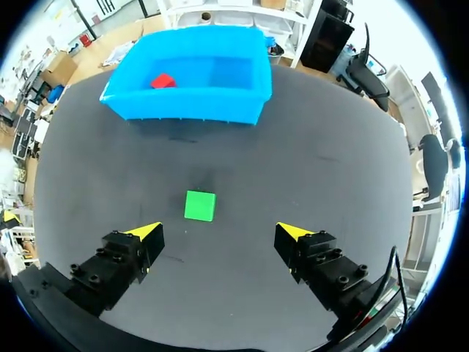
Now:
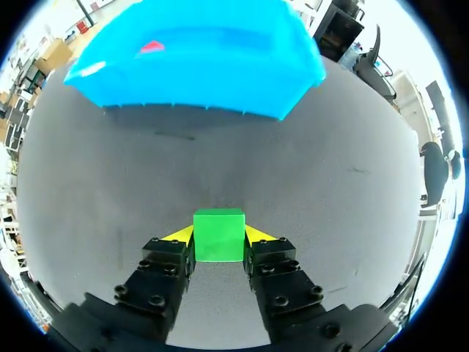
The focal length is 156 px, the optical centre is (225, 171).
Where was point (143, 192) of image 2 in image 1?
[161, 178]
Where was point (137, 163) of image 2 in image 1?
[156, 159]
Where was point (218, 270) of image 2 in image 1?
[212, 233]
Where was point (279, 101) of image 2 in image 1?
[249, 113]
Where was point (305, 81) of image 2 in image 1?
[259, 98]
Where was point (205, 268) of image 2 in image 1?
[203, 232]
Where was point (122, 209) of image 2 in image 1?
[144, 191]
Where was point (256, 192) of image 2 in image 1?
[237, 175]
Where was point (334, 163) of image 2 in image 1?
[299, 153]
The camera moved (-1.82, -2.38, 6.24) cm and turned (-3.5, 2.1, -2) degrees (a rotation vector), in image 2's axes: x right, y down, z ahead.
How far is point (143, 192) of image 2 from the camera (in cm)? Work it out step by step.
Same point in image 1: (161, 178)
Lens distortion: too large to triangulate
Depth by eye ≈ 12.2 cm
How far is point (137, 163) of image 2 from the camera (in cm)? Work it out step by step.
Same point in image 1: (156, 159)
Lens distortion: too large to triangulate
Depth by eye ≈ 12.5 cm
